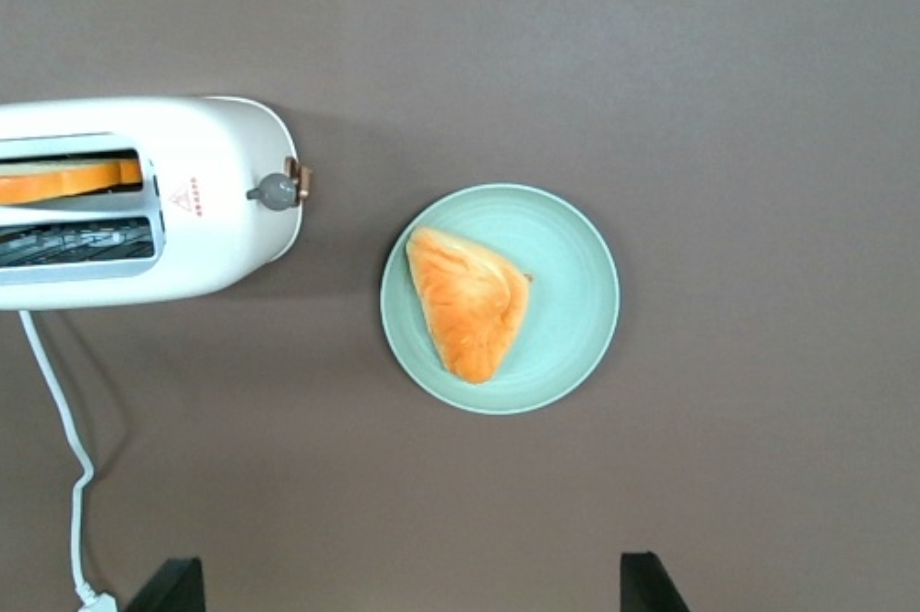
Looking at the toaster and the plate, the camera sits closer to the toaster.
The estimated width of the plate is 20.0 centimetres.
